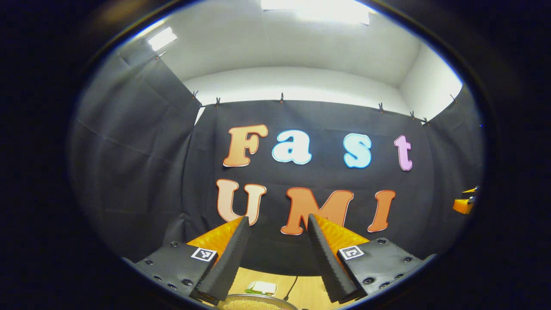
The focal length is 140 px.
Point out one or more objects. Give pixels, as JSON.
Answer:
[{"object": "cable", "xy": [291, 286]}, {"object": "sandwich", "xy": [261, 287]}]

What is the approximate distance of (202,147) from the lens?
74.7 centimetres

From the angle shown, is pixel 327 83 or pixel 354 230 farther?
pixel 327 83

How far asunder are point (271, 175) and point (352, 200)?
0.406 metres

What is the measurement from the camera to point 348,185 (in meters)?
0.535

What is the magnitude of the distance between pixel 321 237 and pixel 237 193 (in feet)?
2.033

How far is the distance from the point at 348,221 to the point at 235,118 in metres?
0.872

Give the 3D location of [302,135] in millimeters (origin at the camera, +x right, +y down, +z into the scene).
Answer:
(127, -110, 620)

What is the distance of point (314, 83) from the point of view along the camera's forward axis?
1.217 metres

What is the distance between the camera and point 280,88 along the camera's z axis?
125.2 centimetres

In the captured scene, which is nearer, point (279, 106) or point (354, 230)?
point (354, 230)

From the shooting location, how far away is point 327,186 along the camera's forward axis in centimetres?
55.7

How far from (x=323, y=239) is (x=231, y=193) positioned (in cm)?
64.6

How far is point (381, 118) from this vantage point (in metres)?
0.532

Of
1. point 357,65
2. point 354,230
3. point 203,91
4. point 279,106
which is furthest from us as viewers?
point 203,91

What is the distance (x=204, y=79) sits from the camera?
1.482 metres

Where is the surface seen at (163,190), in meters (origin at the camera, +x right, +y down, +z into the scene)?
(-0.620, 0.216, 0.543)

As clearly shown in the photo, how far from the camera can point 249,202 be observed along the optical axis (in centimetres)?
62.6
